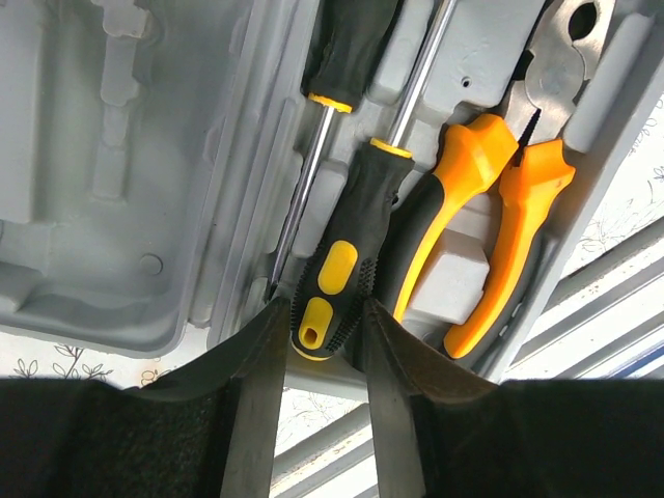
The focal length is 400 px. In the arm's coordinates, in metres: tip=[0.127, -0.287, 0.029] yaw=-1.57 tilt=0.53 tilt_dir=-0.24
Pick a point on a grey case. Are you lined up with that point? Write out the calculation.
Grey case: pixel (103, 209)
Going straight down, the gripper lands at: (323, 304)
Gap right in the picture ≈ -0.077 m
Gap up in the picture ≈ 0.034 m
Picture right, in the arm's axes = (cos(yaw), sin(yaw)) = (cos(-1.57), sin(-1.57)) = (0.001, -1.000)
Picture up, in the arm's axes = (-sin(yaw), cos(yaw)) = (1.000, 0.001)
Move = gap right * picture right + gap up * picture up = -0.077 * (0.001, -1.000) + 0.034 * (1.000, 0.001) = (0.034, 0.077) m
Target = tip + move = (0.127, -0.287) + (0.034, 0.077) = (0.161, -0.210) m
Distance to move = sqrt(0.034^2 + 0.077^2) = 0.084 m
Lined up (within 0.02 m)? 0.084 >= 0.02, so no
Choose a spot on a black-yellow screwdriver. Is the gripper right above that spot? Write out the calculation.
Black-yellow screwdriver: pixel (363, 218)
Going straight down, the gripper lands at: (323, 304)
Gap right in the picture ≈ 0.012 m
Gap up in the picture ≈ 0.034 m
Picture right, in the arm's axes = (cos(yaw), sin(yaw)) = (cos(-1.57), sin(-1.57)) = (0.001, -1.000)
Picture up, in the arm's axes = (-sin(yaw), cos(yaw)) = (1.000, 0.001)
Move = gap right * picture right + gap up * picture up = 0.012 * (0.001, -1.000) + 0.034 * (1.000, 0.001) = (0.034, -0.012) m
Target = tip + move = (0.127, -0.287) + (0.034, -0.012) = (0.161, -0.299) m
Distance to move = sqrt(0.034^2 + (-0.012)^2) = 0.036 m
Lined up (within 0.02 m)? 0.036 >= 0.02, so no
